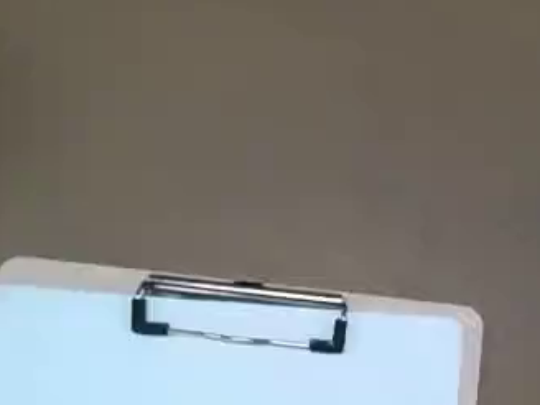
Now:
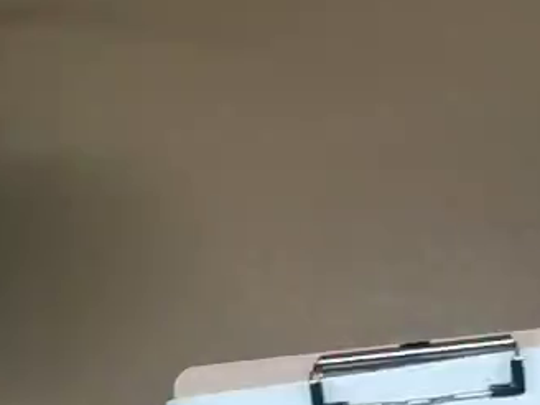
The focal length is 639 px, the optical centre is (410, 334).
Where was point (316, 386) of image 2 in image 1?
[140, 302]
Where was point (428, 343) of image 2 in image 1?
[262, 285]
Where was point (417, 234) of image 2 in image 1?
[277, 178]
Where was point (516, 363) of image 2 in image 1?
[340, 322]
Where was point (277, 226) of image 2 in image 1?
[139, 137]
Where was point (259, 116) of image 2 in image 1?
[146, 22]
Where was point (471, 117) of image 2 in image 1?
[358, 77]
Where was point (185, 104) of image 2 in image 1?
out of view
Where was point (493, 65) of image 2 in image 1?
[392, 30]
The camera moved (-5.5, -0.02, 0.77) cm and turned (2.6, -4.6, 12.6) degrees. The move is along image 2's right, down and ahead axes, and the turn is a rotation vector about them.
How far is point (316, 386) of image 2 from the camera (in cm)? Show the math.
Match in image 1: (140, 302)
Lens distortion: small
Corrected for the turn = (140, 302) rotated by (-2.6, 4.6, -12.6) degrees = (201, 384)
Parallax in x = 201 - 316 = -115 px
Pixels from centre = 201 - 410 = -209 px
Depth = (focal length × move right - pixels from centre × move ahead) / parallax = (639 × (-5.5) - (-209) × 0.77) / (-115) = (-3514.5 - (-160.93)) / (-115) = -3353.57 / (-115) = 29.2 cm
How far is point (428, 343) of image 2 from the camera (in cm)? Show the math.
Match in image 1: (262, 285)
Lens distortion: small
Corrected for the turn = (262, 285) rotated by (-2.6, 4.6, -12.6) degrees = (311, 342)
Parallax in x = 311 - 428 = -117 px
Pixels from centre = 311 - 410 = -99 px
Depth = (focal length × move right - pixels from centre × move ahead) / parallax = (639 × (-5.5) - (-99) × 0.77) / (-117) = (-3514.5 - (-76.23)) / (-117) = -3438.27 / (-117) = 29.4 cm
